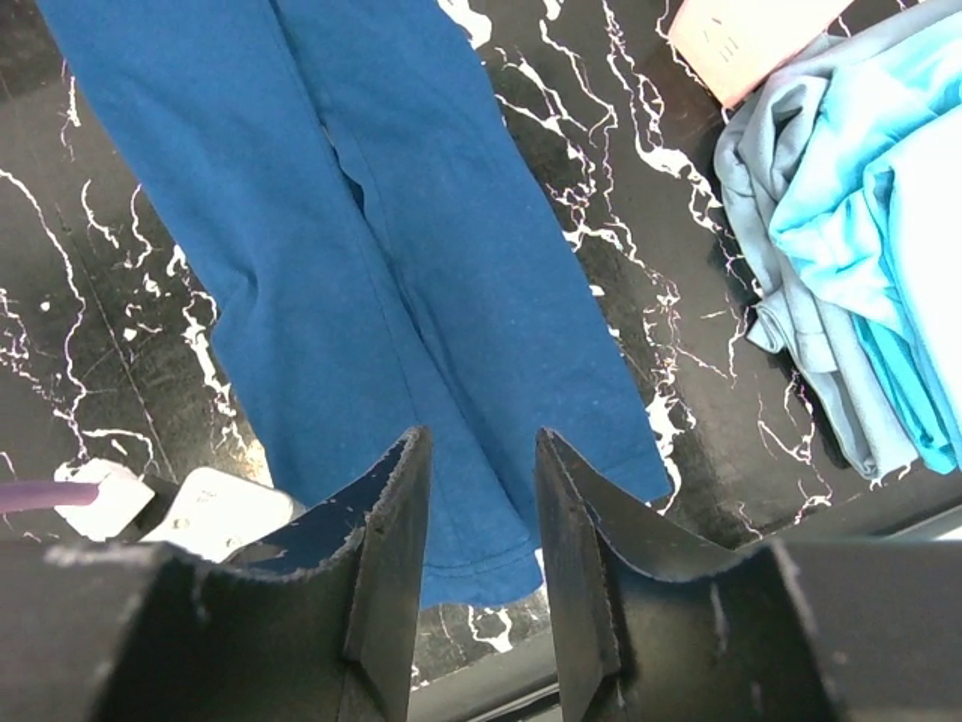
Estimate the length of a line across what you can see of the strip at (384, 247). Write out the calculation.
Actual size ≈ 19.3 cm
Endpoints: (215, 332), (531, 174)
Size in the image = √((531 − 215)² + (332 − 174)²) = 353 px
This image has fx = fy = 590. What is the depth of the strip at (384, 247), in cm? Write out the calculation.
Depth = focal length × actual size ÷ size in the image = 590 × 19.3 ÷ 353 = 32.3 cm
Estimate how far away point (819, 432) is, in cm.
35.5
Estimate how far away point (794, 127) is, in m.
0.30
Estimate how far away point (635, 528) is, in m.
0.08
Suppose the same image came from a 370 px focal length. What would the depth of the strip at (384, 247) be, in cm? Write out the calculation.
Depth = focal length × actual size ÷ size in the image = 370 × 19.3 ÷ 353 = 20.2 cm
